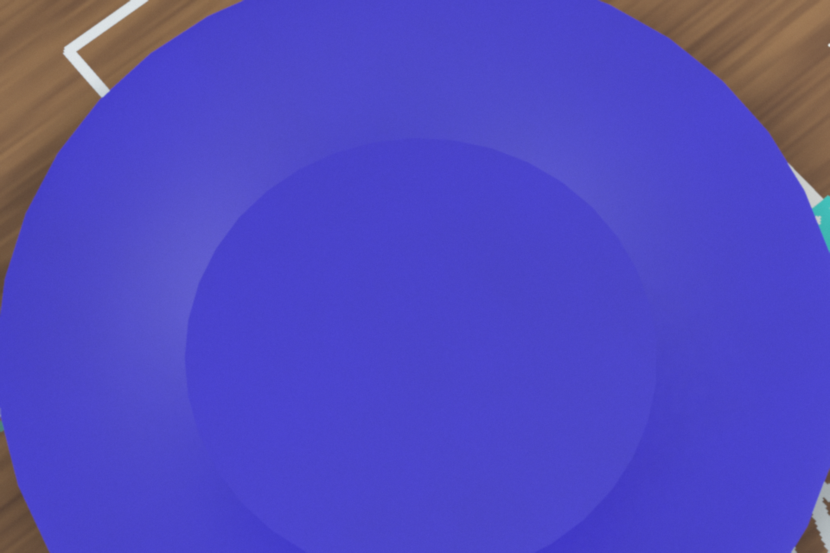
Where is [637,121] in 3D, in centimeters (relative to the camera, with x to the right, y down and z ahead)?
(5.0, -3.5, 55.6)

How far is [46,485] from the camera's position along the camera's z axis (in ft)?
1.71

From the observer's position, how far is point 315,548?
0.53 meters

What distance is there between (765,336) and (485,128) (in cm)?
8.0

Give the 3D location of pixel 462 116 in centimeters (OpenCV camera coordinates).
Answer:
(1.1, -3.6, 56.1)

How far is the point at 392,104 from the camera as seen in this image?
56.1 cm

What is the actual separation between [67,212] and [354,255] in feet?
0.21

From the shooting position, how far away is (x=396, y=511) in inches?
20.79

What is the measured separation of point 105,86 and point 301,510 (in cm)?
11.3

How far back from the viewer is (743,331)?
1.761 ft

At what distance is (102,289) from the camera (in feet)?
1.77

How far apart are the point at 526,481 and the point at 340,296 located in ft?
0.19

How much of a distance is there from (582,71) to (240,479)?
0.394 ft

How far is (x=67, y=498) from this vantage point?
51.9 cm

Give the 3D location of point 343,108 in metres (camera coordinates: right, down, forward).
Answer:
(-0.016, -0.038, 0.560)

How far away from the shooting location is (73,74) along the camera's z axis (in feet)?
1.88

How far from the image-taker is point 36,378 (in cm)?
52.9

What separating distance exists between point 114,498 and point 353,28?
0.12 m
